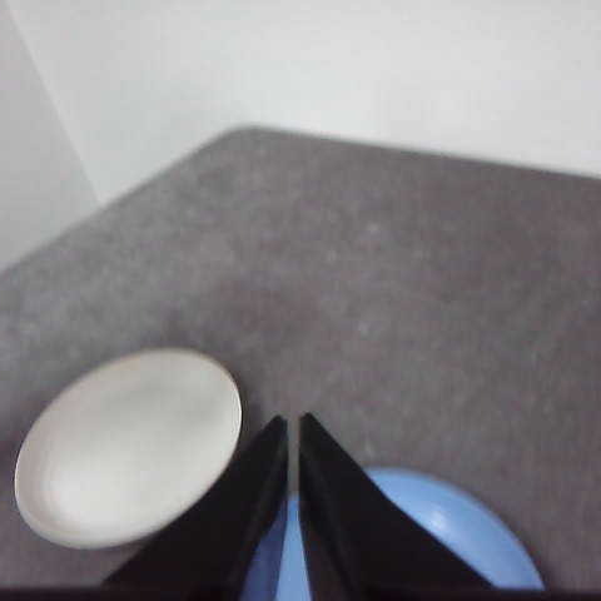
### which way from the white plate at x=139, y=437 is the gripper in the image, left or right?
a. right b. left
a

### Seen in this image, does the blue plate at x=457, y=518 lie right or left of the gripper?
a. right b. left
a

